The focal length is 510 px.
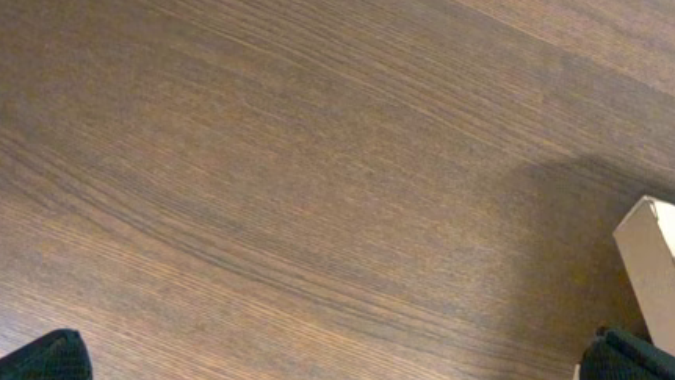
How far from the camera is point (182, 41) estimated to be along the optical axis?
1.274ft

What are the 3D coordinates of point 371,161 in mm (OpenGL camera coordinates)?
(27, 22, -389)

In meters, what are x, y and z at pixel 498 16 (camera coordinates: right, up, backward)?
(0.135, 0.145, -0.418)

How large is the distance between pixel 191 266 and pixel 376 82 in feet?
0.646

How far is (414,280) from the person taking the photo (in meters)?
0.379

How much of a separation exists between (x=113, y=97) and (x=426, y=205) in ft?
0.813

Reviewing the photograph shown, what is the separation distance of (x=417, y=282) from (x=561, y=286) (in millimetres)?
114

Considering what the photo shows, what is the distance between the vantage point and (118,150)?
0.371m

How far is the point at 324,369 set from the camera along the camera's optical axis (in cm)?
36.3

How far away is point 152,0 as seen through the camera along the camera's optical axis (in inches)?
15.38

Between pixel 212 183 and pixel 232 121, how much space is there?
0.050 meters

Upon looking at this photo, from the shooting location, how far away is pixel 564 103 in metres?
0.412

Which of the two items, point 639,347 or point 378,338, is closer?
point 639,347

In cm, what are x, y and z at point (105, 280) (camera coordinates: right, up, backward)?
(-16.1, -6.3, -35.7)

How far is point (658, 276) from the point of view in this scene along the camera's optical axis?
36.4cm

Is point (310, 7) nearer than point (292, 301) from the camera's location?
No

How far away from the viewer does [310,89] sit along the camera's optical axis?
393mm

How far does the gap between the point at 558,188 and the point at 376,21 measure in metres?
0.198

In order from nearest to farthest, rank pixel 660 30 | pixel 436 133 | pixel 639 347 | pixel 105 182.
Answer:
pixel 639 347
pixel 105 182
pixel 436 133
pixel 660 30

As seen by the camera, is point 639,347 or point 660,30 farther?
point 660,30

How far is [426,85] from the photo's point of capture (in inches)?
15.85

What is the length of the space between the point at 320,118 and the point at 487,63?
0.146 m

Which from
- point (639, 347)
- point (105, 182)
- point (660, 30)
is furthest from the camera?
point (660, 30)
